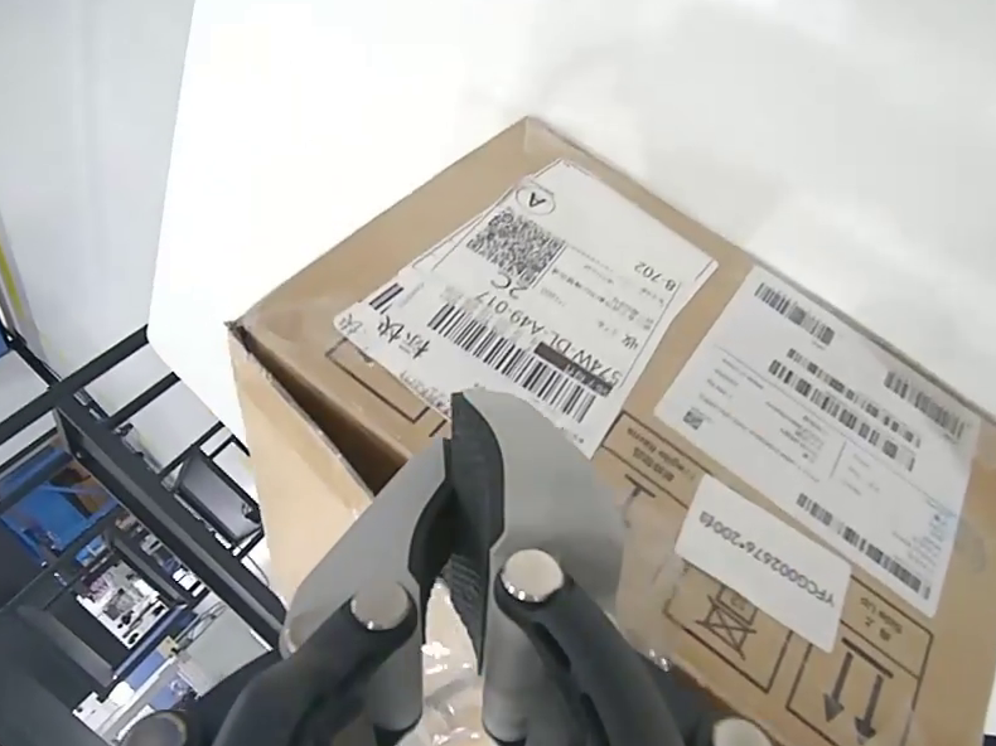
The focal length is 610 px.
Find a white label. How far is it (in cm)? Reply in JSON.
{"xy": [551, 298], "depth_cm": 19.2}
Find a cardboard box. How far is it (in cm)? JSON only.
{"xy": [821, 510], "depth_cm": 17.6}
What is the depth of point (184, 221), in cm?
51.0
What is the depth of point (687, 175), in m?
0.235
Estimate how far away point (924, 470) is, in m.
0.193
